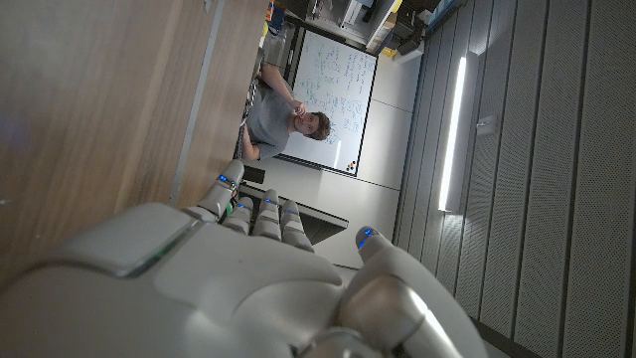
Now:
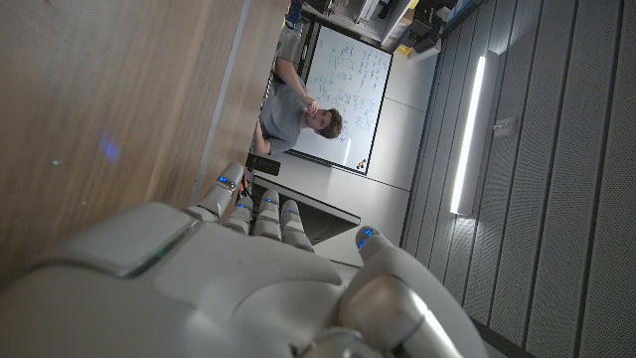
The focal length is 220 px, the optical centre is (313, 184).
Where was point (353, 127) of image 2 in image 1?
[341, 130]
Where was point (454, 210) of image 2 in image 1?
[442, 208]
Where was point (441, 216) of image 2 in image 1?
[430, 215]
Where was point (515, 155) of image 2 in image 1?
[497, 152]
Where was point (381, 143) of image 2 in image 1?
[369, 144]
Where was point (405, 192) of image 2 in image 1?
[395, 192]
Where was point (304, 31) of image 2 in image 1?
[289, 36]
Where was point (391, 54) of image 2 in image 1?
[376, 56]
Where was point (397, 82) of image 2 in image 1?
[383, 83]
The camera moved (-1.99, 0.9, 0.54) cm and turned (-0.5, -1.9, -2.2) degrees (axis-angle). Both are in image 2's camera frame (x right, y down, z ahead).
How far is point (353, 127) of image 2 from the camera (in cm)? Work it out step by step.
In image 1: (341, 130)
Lens distortion: small
With the camera's turn undone = (341, 130) rotated by (0.5, 1.9, 2.2) degrees = (351, 129)
Parallax in x = 351 - 353 = -2 px, too small to triangulate
Depth by eye ~ 212.4 cm
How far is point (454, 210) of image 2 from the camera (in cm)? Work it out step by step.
In image 1: (442, 208)
Lens distortion: small
With the camera's turn undone = (442, 208) rotated by (0.5, 1.9, 2.2) degrees = (451, 212)
Parallax in x = 451 - 454 = -3 px, too small to triangulate
Depth by eye ~ 170.3 cm
